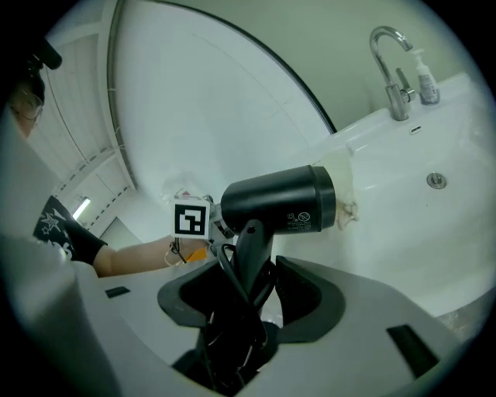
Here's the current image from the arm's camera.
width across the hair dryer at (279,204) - 63 millimetres
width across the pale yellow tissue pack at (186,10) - not in the image
